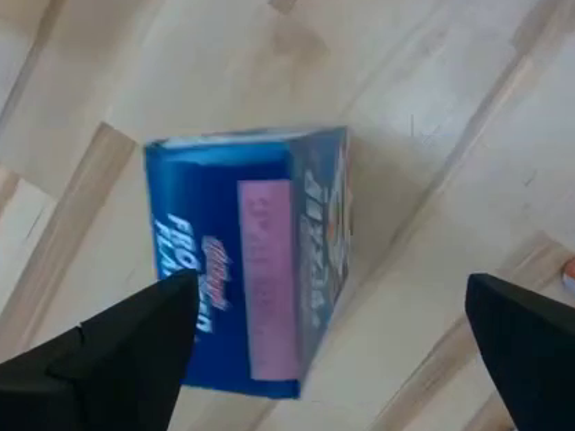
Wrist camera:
Question: how much do we shift the wrist sideways to center the fingers on the blue box at pixel (250, 259)
Use centimeters. A rough figure will do. Leave out the unit. Use signs: + is left.
Answer: 2

Question: How far in front of the tool tip does the blue box at pixel (250, 259) sit along the gripper's pointing direction, ignoring sideways offset, in centimeters? A rough figure will do. Leave out the unit.
Answer: 1

